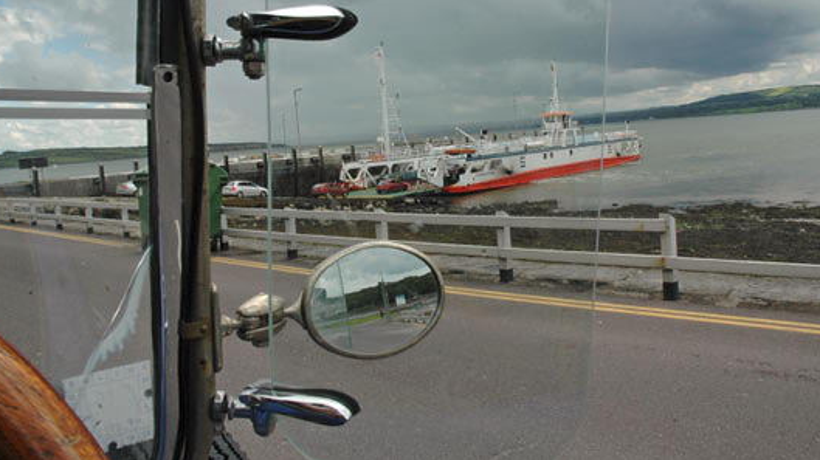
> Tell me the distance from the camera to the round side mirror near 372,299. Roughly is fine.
72 cm, roughly.
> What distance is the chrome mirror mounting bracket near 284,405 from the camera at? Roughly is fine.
About 72 cm from the camera.
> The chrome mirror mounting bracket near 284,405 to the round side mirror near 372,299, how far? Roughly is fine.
They're about 11 cm apart.
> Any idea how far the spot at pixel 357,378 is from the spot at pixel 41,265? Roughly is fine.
Looks like 28 cm.
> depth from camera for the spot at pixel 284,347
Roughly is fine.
It's about 74 cm away.
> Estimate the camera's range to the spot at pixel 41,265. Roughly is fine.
About 74 cm from the camera.
